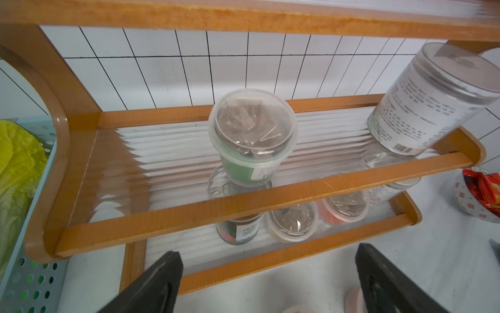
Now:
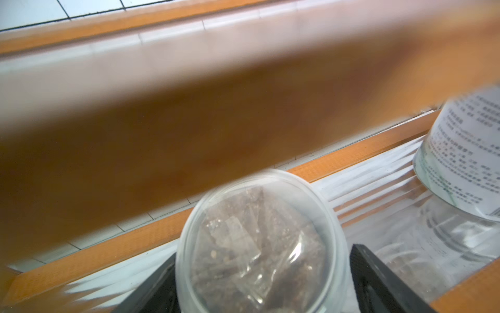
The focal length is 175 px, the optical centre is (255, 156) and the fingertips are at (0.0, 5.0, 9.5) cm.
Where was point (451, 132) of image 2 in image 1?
[391, 96]
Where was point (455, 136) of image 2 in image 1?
[392, 99]
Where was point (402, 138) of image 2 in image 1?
[366, 102]
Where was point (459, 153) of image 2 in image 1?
[390, 109]
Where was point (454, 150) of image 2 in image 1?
[388, 107]
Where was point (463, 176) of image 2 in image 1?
[387, 123]
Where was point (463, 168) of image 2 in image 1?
[389, 118]
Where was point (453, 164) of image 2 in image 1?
[386, 115]
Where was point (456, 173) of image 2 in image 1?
[385, 121]
